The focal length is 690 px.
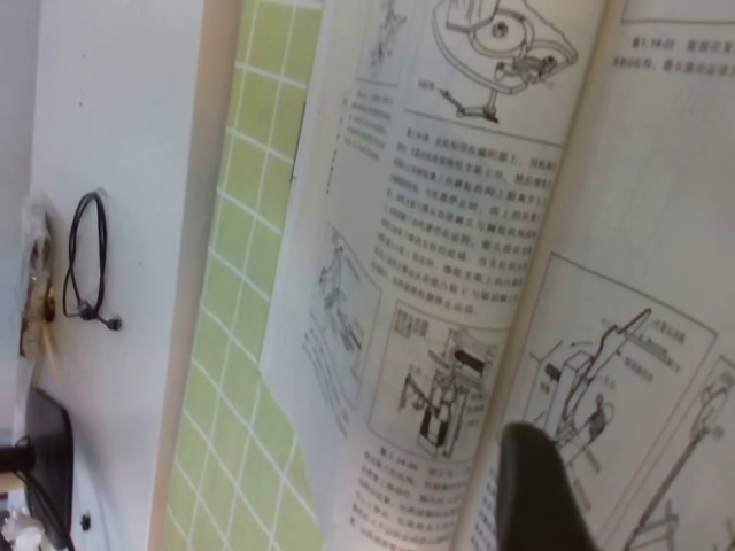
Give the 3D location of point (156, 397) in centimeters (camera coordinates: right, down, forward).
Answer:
(-17.3, 8.9, 57.9)

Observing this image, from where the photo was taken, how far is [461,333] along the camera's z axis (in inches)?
8.97

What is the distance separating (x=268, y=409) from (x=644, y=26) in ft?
0.947

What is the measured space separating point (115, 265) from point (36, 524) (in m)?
0.418

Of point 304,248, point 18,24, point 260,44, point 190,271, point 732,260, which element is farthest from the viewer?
point 18,24

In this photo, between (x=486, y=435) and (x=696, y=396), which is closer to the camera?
(x=696, y=396)

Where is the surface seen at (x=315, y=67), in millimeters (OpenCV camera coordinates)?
(-28, -125, 390)

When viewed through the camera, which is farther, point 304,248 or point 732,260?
point 304,248

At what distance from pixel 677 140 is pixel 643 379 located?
69mm

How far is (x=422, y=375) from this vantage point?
235 mm

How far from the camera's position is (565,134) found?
21.3 centimetres

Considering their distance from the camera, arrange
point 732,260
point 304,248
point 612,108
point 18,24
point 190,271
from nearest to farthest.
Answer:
point 732,260 < point 612,108 < point 304,248 < point 190,271 < point 18,24

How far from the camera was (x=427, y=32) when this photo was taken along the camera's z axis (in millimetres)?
240

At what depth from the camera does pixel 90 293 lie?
2.463 feet

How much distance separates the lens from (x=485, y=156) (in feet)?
0.713

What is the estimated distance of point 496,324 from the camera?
22.6 cm

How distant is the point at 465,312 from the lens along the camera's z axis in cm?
22.6

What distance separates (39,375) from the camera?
938 millimetres

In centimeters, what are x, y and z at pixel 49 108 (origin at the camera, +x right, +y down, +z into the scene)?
(-41.6, -24.1, 92.7)

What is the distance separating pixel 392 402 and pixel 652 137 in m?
0.119

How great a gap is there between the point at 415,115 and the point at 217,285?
0.892 ft

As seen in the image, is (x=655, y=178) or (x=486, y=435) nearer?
(x=655, y=178)

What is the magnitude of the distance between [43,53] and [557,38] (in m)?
0.946
